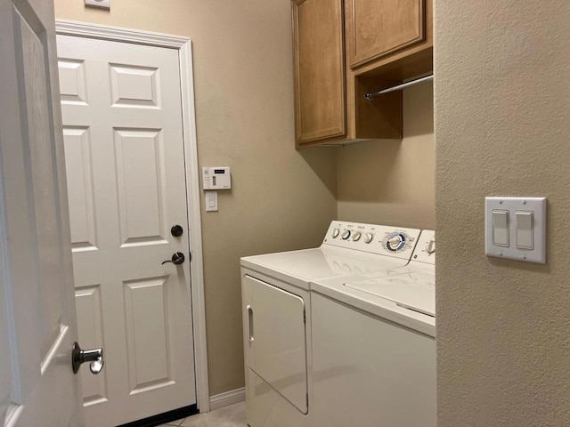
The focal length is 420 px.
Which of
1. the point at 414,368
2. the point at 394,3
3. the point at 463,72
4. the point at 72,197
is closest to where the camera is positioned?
the point at 463,72

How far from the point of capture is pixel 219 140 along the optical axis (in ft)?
7.80

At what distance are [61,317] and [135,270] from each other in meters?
1.44

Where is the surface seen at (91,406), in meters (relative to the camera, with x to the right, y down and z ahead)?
(-0.98, 0.98, 2.14)

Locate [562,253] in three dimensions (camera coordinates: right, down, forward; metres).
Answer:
(0.43, 0.06, 0.66)

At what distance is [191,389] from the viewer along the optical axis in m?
2.38

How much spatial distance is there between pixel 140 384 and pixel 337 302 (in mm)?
1371

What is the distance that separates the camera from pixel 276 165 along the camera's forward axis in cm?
256

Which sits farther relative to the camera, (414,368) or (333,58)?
(333,58)

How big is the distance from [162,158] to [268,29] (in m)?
0.99

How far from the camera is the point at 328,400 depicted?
1544 millimetres

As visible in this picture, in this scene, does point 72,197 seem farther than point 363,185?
No

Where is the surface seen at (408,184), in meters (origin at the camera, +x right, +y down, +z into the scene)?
(0.65, -0.15, 2.21)

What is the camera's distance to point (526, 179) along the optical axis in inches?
27.4

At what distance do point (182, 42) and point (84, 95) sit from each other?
0.58 metres

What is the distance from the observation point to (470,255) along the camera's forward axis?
31.3 inches

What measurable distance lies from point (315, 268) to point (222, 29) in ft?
4.71

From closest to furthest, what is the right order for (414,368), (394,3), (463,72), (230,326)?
(463,72), (414,368), (394,3), (230,326)

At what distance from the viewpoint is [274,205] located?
8.42 feet

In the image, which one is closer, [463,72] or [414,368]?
[463,72]

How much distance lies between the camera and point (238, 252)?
2.47 m

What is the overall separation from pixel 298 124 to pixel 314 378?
149 centimetres

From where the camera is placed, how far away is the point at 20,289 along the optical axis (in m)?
0.56
